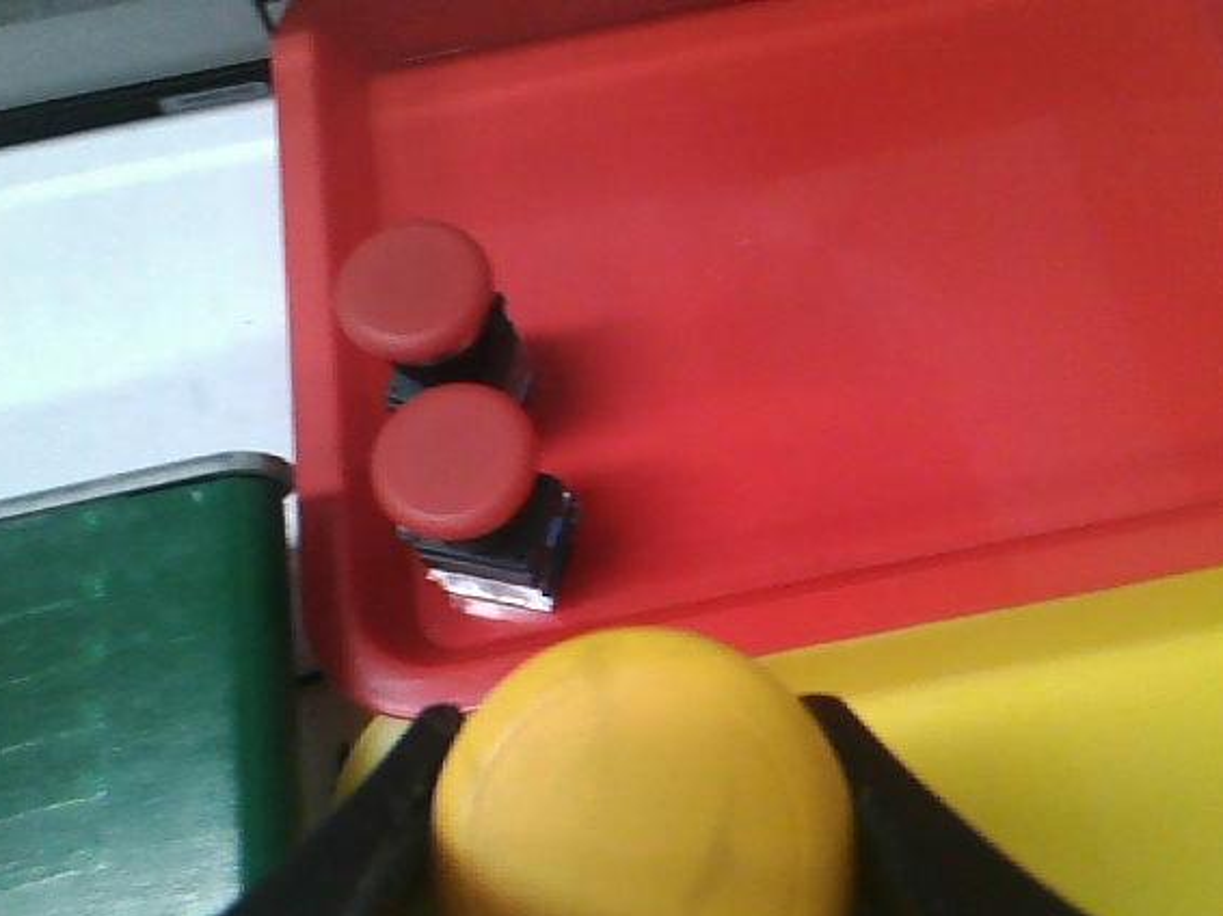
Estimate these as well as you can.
The red button at (454,474) is how far from the camera? 24.3 cm
Is the red button at (454,474)'s width under 2.4 cm? Nope
farther from camera: the red tray or the yellow button at (642,809)? The red tray
